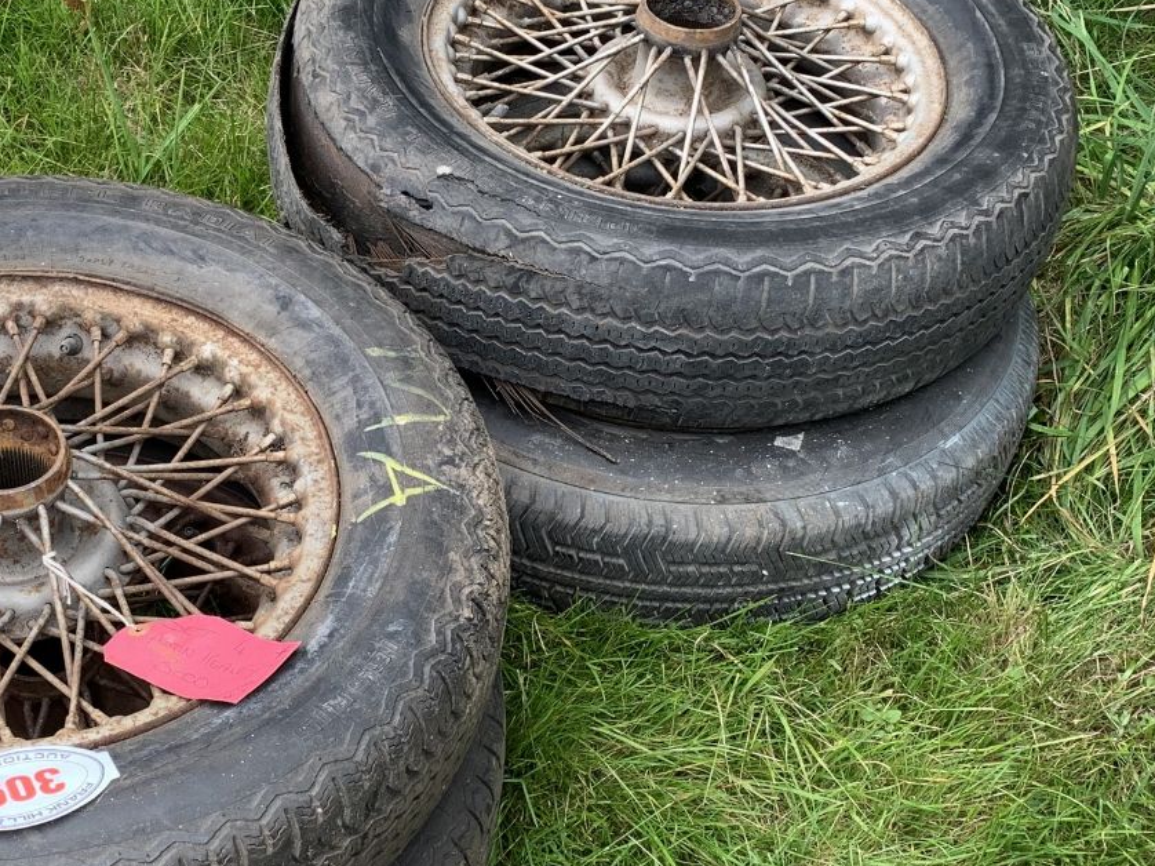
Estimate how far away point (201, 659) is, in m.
2.242
